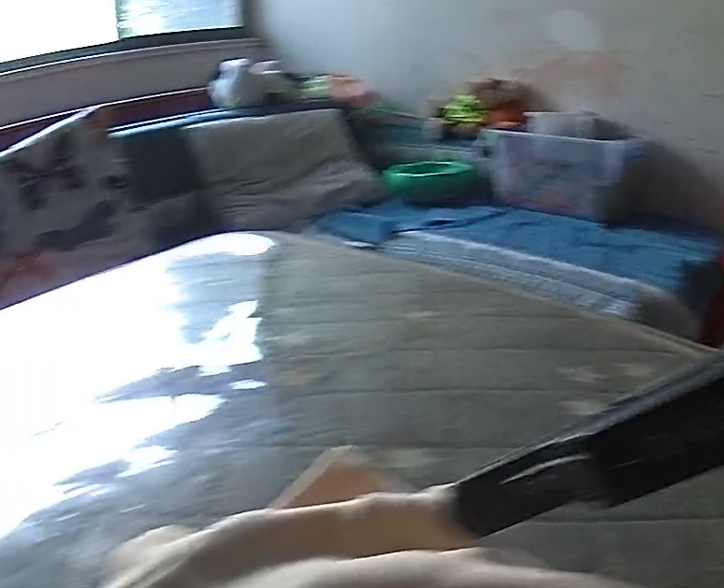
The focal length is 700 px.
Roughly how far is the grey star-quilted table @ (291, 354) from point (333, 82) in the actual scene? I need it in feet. Close to 7.9 feet.
